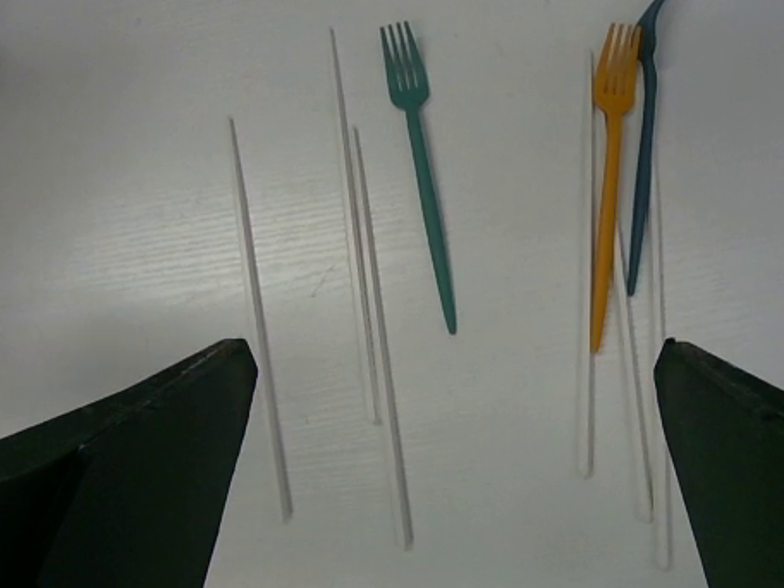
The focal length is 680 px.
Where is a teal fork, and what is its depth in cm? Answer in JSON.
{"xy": [423, 179], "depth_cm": 38.0}
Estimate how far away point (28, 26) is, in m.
0.431
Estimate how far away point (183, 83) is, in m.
0.411
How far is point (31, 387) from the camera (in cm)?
39.0
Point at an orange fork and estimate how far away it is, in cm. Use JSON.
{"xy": [609, 195], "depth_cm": 36.1}
